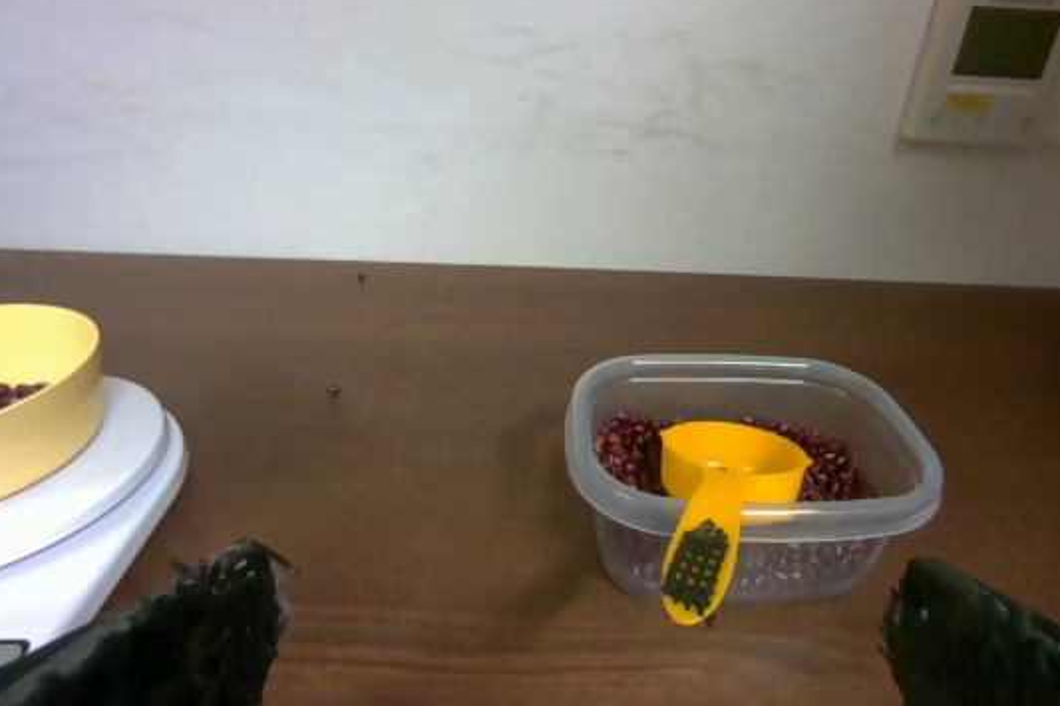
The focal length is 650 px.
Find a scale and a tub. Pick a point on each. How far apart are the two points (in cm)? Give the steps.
Scale: at (70, 496), depth ≈ 28.0 cm
Tub: at (806, 569), depth ≈ 27.8 cm
Offset in the image plane ≈ 32.3 cm
Depth offset = 28.0 - 27.8 = 0.2 cm
Total distance = √(offset in the image plane² + depth offset²) = √(32.3² + 0.2²) = 32.3 cm
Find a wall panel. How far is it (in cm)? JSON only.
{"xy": [1011, 62], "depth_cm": 54.6}
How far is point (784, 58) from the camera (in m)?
0.542
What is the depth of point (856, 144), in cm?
58.2
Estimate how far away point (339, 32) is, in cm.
51.4
